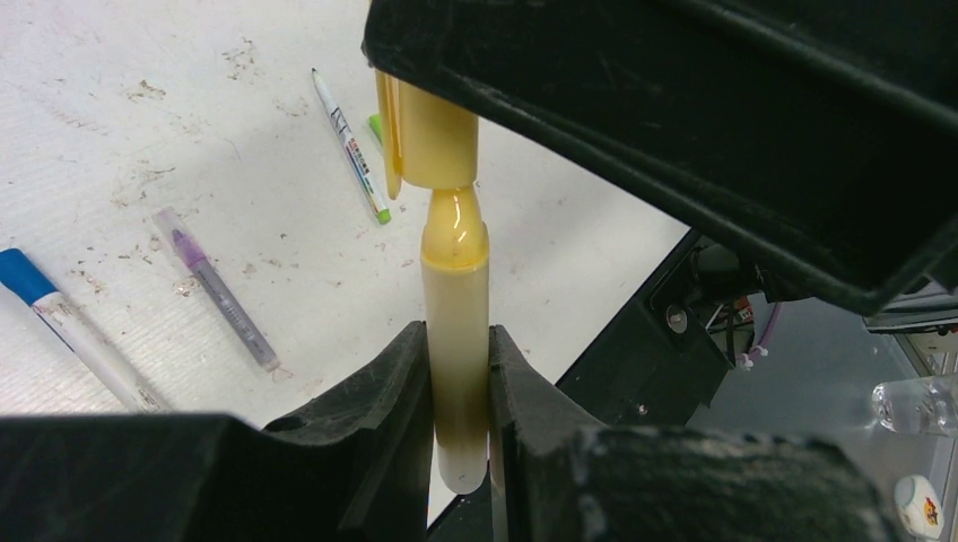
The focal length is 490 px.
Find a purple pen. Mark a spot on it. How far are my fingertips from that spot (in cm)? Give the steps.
Where the fingertips would meet: pixel (459, 332), depth ≈ 14.9 cm
Purple pen: pixel (184, 245), depth ≈ 30.1 cm
Ahead = object depth - fingertip depth = 30.1 - 14.9 = 15.2 cm
Right of the fingertips ≈ -17.6 cm
Down from the fingertips ≈ -3.6 cm
Total distance = √(ahead² + right² + down²) = √(15.2² + (-17.6)² + (-3.6)²) = 23.5 cm
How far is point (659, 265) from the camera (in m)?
0.52
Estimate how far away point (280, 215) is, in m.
0.34
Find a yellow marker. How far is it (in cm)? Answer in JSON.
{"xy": [430, 129], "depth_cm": 8.1}
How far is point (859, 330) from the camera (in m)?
0.69
